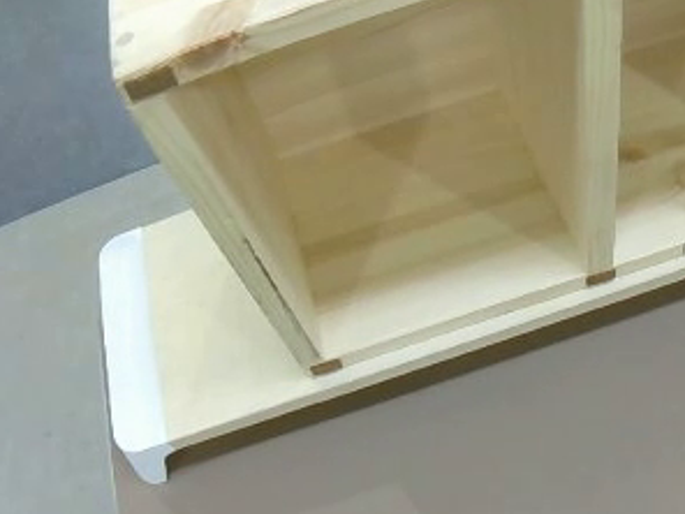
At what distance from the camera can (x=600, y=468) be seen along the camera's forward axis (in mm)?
523

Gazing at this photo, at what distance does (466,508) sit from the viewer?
1.750 ft

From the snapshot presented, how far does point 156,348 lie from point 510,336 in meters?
0.257

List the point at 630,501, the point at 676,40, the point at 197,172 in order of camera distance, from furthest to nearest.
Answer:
the point at 676,40 → the point at 630,501 → the point at 197,172

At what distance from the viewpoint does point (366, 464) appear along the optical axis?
0.567m

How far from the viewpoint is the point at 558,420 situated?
1.802 ft

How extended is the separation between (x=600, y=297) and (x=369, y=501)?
20.8 centimetres

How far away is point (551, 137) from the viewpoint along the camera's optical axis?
50.1cm

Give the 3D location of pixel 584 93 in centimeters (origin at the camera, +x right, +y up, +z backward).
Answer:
(11.8, 8.2, -39.9)

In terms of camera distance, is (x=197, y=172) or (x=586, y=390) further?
(x=586, y=390)

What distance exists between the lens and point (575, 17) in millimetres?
366

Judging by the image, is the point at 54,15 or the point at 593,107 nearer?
the point at 593,107

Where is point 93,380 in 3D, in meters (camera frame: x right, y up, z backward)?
(-0.351, -0.167, -1.134)

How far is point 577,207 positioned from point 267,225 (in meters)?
0.183

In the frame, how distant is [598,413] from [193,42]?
37.1 cm

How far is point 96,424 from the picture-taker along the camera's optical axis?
1093 millimetres

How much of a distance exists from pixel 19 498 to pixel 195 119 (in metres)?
0.874

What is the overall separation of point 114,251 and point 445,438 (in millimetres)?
300

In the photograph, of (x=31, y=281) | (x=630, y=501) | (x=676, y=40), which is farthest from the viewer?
(x=31, y=281)

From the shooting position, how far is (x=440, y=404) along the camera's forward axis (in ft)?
1.893

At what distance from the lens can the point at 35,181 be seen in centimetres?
154.4

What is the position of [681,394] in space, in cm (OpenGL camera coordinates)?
(23.2, -9.1, -53.6)
